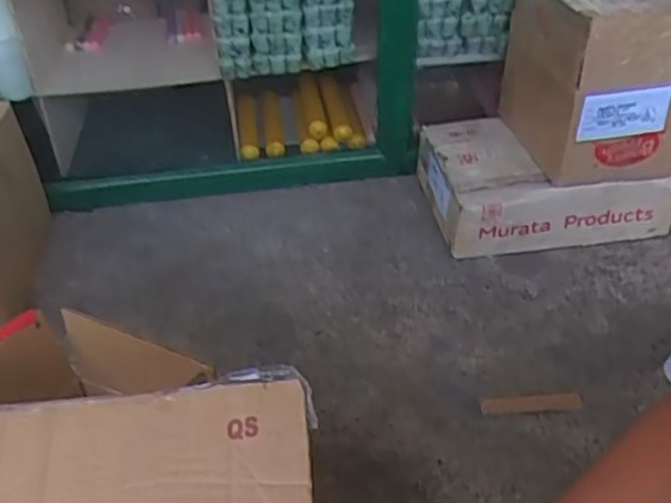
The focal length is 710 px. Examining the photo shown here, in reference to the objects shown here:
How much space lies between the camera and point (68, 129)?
5.121 ft

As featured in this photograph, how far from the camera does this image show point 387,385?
1256 millimetres

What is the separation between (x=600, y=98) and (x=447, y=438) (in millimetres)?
755

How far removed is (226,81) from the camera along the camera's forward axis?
5.020ft

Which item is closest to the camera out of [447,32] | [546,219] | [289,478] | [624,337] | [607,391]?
[289,478]

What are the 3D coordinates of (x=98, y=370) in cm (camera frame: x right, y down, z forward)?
(-32.3, 16.2, 96.7)

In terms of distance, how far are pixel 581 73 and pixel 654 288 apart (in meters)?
0.478

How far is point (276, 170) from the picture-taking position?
1686 millimetres

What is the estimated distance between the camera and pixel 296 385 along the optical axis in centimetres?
45.6

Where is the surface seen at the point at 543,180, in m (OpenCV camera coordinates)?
(0.438, -0.150, 1.508)

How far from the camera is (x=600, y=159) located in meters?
1.485

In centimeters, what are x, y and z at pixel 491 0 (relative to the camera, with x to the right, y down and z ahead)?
(39.2, -62.8, 180.9)

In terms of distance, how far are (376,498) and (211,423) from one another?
2.286 feet

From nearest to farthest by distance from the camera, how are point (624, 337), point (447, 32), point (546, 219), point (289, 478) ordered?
point (289, 478) < point (624, 337) < point (546, 219) < point (447, 32)

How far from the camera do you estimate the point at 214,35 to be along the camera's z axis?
4.619ft

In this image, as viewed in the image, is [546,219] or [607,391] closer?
[607,391]

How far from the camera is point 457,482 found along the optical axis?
43.19 inches

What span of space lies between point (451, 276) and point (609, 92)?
1.565 feet

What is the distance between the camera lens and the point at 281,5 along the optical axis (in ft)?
4.621

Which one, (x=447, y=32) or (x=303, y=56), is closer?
(x=303, y=56)

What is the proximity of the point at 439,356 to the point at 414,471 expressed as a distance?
10.15 inches

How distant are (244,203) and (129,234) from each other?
0.262 meters

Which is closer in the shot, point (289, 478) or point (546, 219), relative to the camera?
point (289, 478)
